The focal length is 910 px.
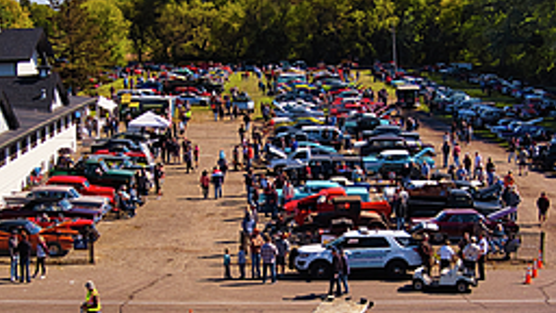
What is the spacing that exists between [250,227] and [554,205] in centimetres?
1725

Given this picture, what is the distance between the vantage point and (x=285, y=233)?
3351 centimetres

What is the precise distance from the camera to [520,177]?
49.7 m

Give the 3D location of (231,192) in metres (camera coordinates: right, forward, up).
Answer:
(-2.34, 45.23, -1.80)

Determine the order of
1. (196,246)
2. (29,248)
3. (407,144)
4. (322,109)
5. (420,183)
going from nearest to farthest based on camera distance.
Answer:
(29,248), (196,246), (420,183), (407,144), (322,109)

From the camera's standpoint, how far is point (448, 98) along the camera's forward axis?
257 feet

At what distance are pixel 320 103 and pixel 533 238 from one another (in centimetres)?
4468

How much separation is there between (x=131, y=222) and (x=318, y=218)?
28.7 feet

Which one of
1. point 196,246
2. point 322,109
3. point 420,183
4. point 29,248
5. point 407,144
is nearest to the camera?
point 29,248

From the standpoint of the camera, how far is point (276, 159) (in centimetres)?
4929

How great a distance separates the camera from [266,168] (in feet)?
166

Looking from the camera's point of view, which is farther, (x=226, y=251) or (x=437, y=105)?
(x=437, y=105)

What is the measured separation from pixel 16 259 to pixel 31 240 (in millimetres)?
2154

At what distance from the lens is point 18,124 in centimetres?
4607

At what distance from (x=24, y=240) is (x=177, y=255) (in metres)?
6.24

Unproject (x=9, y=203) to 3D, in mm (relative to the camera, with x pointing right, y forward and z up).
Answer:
(-11868, 39726, -2067)

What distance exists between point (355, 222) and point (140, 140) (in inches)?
997

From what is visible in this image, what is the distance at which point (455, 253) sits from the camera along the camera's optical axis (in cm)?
3081

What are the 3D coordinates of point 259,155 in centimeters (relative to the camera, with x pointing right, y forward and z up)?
(-113, 5475, 4)

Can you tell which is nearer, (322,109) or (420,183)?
(420,183)

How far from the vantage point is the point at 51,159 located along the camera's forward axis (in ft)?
171

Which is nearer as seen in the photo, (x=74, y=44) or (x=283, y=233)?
(x=283, y=233)

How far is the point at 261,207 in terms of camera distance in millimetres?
40153
